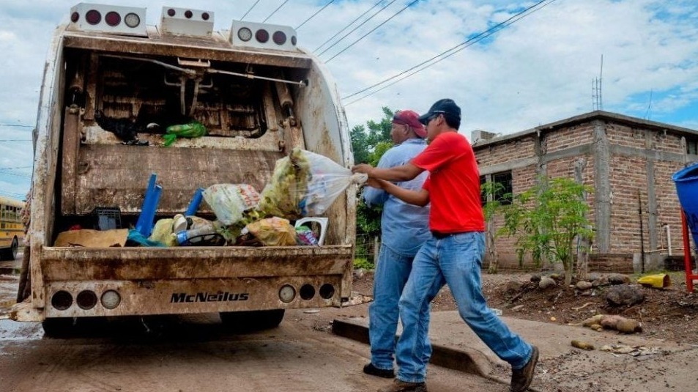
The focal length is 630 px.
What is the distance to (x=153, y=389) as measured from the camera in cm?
343

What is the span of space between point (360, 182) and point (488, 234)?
37.9 ft

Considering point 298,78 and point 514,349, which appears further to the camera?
point 298,78

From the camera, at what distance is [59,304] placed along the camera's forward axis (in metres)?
3.57

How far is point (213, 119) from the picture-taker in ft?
18.3

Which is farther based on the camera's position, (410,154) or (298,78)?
(298,78)

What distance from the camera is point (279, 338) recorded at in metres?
5.29

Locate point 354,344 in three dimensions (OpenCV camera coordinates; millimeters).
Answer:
(48, 1222, 5188)

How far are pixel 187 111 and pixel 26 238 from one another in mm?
2019

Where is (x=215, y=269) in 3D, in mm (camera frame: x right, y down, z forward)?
(-813, 447, 3832)

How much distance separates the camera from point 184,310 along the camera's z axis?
3.86m

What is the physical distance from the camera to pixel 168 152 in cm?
504

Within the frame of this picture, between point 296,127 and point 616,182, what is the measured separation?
910 cm

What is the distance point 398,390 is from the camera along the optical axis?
328 centimetres

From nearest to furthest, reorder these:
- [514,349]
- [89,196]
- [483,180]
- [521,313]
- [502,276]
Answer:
[514,349] < [89,196] < [521,313] < [502,276] < [483,180]

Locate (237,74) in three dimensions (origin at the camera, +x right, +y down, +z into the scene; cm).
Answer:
(-88, -96, 496)

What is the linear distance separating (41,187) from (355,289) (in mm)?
6721

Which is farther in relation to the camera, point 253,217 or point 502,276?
point 502,276

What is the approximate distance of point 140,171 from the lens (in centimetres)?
479

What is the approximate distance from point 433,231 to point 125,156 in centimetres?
271

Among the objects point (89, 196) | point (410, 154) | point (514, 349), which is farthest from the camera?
point (89, 196)

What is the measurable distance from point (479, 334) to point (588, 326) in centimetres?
252

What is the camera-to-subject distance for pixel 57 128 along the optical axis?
4.28 metres
